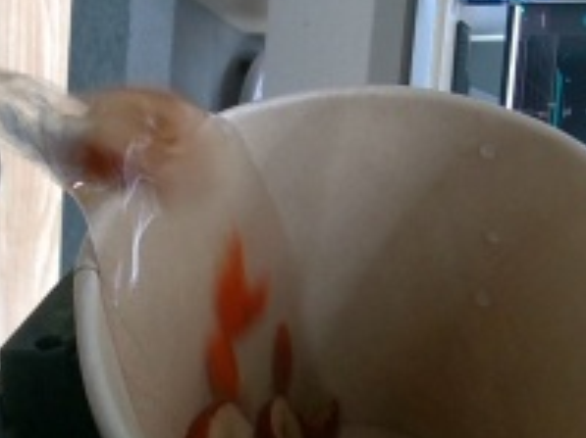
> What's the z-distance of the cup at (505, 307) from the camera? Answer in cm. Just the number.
11.2
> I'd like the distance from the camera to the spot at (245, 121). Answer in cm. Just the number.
9.8
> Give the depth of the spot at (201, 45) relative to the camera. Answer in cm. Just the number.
186.4
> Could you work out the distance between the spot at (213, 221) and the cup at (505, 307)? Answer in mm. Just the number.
54
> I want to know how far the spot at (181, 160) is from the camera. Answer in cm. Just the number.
9.1
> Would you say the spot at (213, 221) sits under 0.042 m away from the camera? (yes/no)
no
